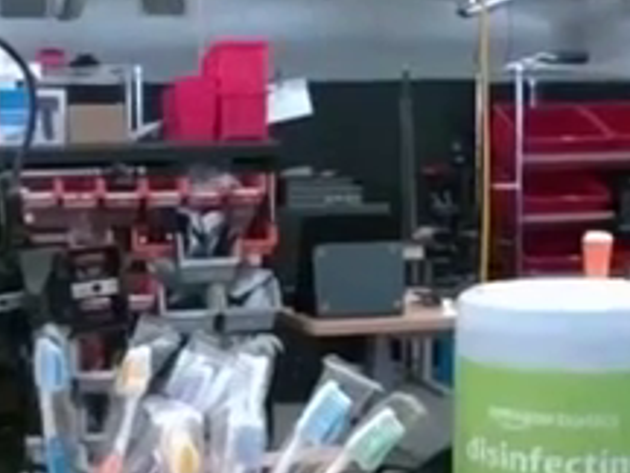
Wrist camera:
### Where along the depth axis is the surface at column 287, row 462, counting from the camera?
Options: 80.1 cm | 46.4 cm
46.4 cm

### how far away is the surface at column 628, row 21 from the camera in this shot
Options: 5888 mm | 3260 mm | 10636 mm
5888 mm

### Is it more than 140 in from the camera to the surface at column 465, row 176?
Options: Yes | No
Yes

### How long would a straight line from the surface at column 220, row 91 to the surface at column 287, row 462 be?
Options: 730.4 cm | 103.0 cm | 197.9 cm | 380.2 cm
197.9 cm

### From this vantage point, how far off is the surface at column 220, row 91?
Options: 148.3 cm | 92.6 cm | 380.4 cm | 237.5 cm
237.5 cm

